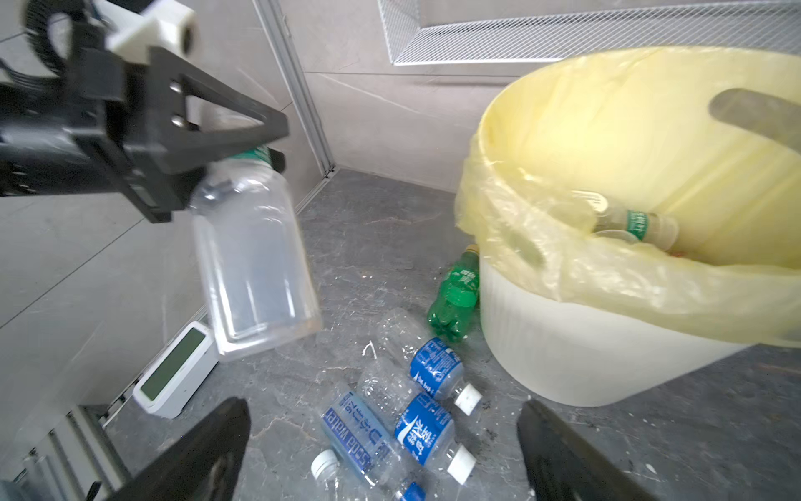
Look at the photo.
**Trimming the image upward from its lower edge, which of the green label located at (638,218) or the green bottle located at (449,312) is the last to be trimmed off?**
the green label

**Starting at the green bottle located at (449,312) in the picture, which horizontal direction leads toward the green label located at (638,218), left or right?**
right

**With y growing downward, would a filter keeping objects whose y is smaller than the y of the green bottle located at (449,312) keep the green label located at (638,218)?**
yes

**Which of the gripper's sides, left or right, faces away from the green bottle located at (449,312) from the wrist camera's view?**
left

